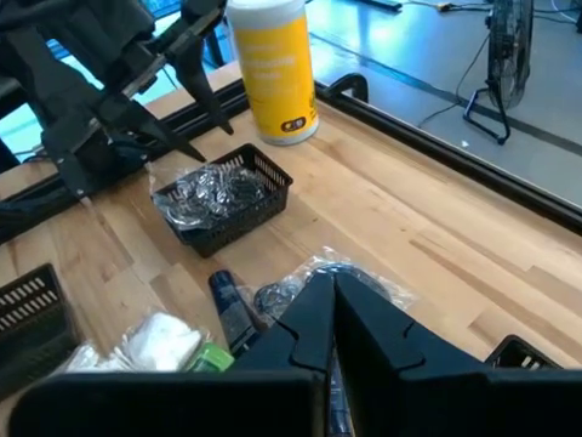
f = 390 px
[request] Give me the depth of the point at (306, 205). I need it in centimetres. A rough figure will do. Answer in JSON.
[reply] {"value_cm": 54}
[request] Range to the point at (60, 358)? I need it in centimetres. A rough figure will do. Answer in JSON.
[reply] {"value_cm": 42}
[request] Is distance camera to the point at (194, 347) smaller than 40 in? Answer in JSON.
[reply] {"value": true}
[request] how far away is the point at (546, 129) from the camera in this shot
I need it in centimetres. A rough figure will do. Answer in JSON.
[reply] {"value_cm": 189}
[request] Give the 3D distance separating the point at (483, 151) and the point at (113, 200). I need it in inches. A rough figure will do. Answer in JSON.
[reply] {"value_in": 68}
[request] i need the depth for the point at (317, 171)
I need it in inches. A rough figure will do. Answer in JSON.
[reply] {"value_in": 23}
